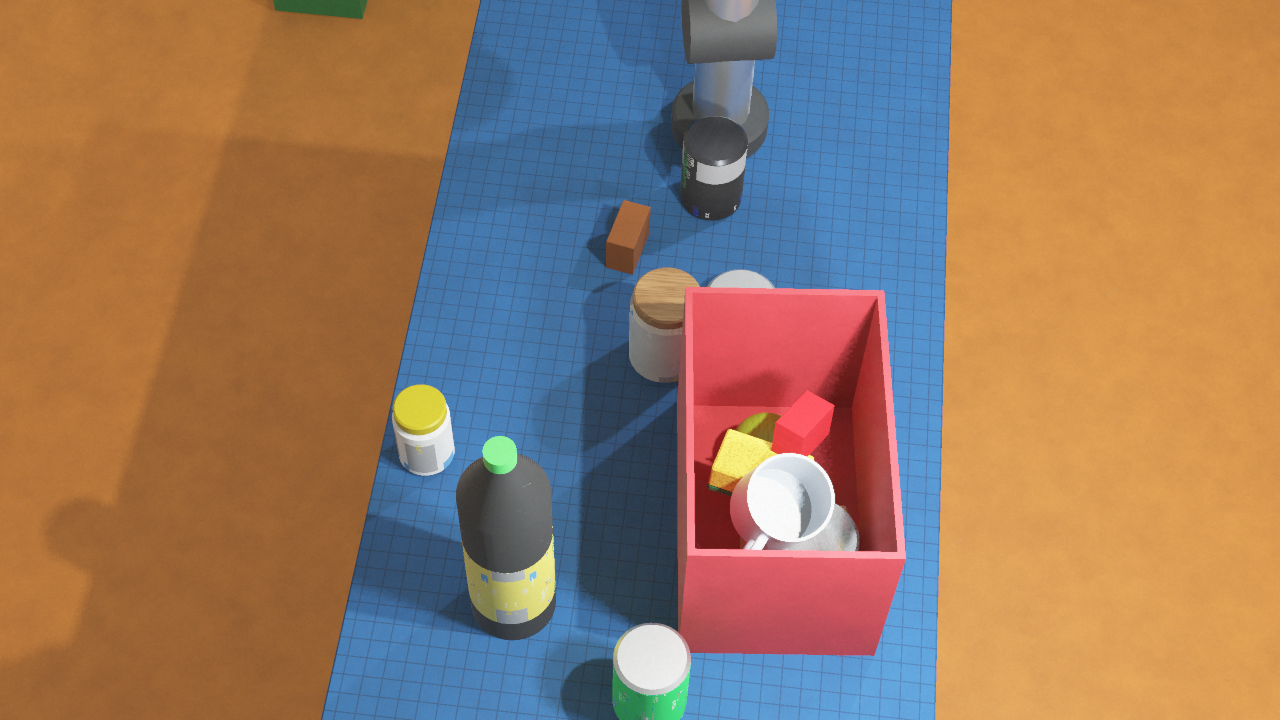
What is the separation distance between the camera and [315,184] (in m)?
3.106

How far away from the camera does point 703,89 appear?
208.8 cm

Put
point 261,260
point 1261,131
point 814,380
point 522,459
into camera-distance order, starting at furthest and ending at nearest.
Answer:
1. point 1261,131
2. point 261,260
3. point 814,380
4. point 522,459

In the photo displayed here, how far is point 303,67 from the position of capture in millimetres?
3253

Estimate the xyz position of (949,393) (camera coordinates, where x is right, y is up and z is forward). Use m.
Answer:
(0.505, -0.055, 2.899)

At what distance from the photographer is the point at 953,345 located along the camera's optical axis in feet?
9.680

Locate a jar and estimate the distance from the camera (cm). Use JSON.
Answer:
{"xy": [423, 430], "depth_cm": 183.2}

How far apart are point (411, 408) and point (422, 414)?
0.014 meters

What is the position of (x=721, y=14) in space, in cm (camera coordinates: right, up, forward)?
(9.1, 38.5, 197.8)

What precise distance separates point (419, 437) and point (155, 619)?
3.278ft

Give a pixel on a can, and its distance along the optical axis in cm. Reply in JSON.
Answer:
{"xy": [713, 167], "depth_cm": 201.9}

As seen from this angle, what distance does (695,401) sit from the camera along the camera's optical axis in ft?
6.421

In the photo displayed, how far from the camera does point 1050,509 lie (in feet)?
9.143

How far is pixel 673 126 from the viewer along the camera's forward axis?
2158mm

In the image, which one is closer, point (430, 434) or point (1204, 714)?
point (430, 434)

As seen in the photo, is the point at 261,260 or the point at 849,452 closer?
the point at 849,452

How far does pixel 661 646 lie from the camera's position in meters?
1.692

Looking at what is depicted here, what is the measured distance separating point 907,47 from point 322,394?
3.752 feet

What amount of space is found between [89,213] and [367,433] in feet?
2.205
